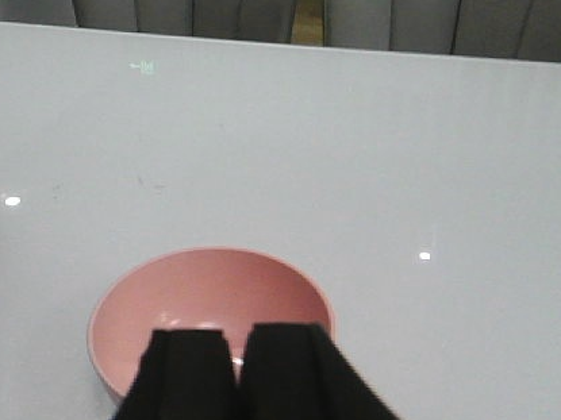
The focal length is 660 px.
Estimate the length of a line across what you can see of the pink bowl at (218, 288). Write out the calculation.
Physical span ≈ 13.3 cm
Edges: (87, 339), (313, 283)
Apparent span = √((313 − 87)² + (339 − 283)²) = 233 px
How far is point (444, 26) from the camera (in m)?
1.25
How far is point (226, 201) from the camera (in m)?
0.58
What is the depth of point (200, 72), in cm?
83.3
